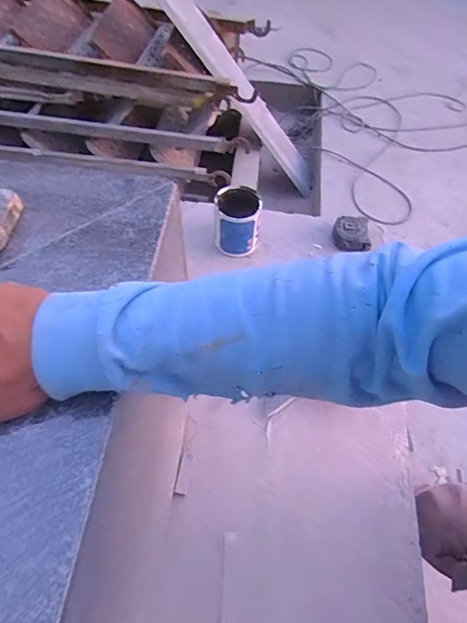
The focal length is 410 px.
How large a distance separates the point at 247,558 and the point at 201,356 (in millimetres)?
515

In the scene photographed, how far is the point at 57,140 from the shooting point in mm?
1951

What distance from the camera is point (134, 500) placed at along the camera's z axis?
2.152 ft

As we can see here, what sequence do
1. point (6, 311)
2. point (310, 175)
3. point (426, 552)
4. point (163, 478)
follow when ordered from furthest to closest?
point (310, 175) → point (426, 552) → point (163, 478) → point (6, 311)

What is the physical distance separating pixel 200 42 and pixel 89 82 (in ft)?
1.711

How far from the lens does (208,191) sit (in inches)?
79.00

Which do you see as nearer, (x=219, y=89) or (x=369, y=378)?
(x=369, y=378)

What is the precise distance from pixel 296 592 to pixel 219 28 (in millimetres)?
2356

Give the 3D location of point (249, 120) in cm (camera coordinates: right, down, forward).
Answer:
(7.4, -88.7, 190.6)

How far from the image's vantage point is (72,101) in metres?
1.897

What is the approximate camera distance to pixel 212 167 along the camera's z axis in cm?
196.3

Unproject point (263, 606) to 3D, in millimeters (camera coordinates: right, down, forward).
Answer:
(45, 441, 615)

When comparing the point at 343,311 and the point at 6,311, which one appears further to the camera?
the point at 6,311

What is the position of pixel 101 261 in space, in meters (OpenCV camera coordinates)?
(-0.119, -0.045, 0.369)

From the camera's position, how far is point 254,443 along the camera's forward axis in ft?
2.388

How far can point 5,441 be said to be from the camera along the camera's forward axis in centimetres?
28.4

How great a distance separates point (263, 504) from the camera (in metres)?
0.681

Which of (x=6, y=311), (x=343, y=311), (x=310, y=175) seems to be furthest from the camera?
(x=310, y=175)

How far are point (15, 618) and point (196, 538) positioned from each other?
0.457m

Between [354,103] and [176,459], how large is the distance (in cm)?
250.2

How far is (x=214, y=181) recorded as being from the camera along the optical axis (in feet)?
6.382

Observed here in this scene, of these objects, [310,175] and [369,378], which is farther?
[310,175]

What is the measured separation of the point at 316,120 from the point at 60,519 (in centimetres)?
275.1
